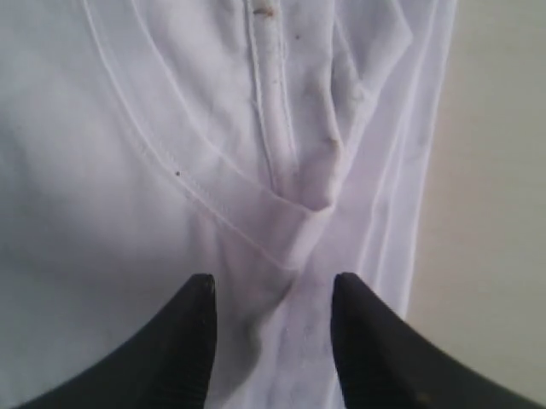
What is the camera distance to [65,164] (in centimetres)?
16.0

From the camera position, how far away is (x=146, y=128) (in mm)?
147

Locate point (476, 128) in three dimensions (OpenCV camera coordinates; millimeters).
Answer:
(57, -17, 117)

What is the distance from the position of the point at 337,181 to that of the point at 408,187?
0.021 meters

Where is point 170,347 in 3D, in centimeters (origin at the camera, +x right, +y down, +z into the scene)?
(-1.9, 3.0, 7.9)

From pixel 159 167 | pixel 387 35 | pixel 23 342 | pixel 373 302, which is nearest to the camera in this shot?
pixel 373 302

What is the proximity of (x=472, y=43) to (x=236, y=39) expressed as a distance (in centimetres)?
6.8

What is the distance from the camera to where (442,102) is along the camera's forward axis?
11.9 centimetres

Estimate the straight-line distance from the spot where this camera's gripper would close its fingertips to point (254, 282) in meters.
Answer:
0.027

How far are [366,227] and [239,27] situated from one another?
0.243 ft

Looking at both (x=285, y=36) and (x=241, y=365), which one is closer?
(x=285, y=36)

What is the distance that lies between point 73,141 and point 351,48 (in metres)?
0.105

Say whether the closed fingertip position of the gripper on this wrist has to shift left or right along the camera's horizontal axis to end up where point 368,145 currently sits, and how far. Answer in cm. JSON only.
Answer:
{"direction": "right", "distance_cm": 2.7}

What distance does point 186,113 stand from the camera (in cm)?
14.2

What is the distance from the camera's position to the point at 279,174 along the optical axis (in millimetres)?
136

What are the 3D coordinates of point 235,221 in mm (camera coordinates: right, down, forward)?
(-12, 11, 144)

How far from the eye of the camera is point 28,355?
0.602ft

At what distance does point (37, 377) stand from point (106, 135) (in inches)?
4.50

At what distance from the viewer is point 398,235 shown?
128 millimetres

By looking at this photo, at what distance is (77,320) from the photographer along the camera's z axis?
172mm

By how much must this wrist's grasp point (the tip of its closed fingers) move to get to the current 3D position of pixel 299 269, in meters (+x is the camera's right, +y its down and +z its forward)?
(0.008, -0.007, 0.020)

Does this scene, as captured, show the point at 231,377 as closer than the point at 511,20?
No

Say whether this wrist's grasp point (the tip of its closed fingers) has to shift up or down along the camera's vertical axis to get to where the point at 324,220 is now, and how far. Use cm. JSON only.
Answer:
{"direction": "up", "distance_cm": 2.3}

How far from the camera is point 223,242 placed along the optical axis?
0.146 metres

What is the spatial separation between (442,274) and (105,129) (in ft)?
0.404

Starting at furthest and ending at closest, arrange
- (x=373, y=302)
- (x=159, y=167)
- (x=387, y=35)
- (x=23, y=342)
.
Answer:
(x=23, y=342) → (x=159, y=167) → (x=387, y=35) → (x=373, y=302)

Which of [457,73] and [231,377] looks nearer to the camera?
[457,73]
